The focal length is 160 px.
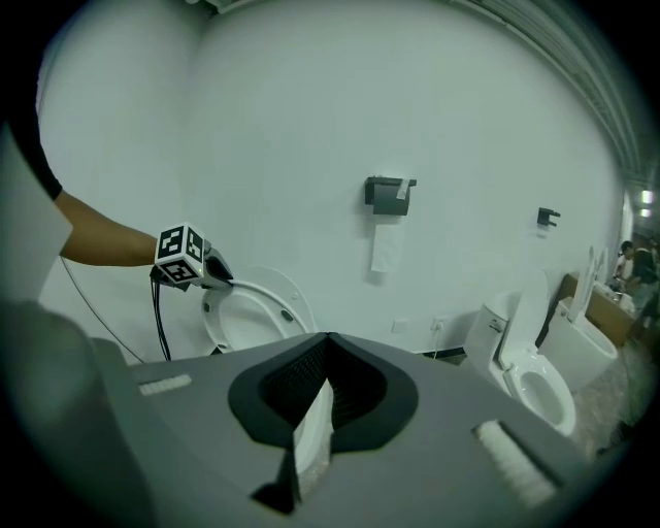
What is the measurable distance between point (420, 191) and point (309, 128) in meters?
0.535

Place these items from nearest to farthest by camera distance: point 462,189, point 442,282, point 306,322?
point 306,322, point 462,189, point 442,282

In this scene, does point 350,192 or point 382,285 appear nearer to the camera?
point 350,192

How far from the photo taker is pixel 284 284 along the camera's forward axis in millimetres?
480

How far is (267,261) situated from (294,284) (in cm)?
37.3

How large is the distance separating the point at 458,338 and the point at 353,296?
813mm

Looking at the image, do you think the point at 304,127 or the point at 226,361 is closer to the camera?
the point at 226,361

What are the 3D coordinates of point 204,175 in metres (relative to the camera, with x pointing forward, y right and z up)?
(0.653, -0.678, 0.457)

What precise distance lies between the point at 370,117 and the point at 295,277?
0.813 metres

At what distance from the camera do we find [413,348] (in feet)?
2.809

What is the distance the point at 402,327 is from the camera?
2.661 ft

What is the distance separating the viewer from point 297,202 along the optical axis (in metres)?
0.659

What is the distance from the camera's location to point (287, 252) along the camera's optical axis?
0.745 metres

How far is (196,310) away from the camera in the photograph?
33.04 inches

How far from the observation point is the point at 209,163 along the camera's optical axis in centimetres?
62.6

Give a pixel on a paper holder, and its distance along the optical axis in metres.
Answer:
[389,195], 0.511 metres

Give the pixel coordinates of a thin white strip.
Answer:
[311, 434]

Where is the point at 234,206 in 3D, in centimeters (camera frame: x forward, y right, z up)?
(69.7, -48.0, 26.9)

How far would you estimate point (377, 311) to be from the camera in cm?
79.4
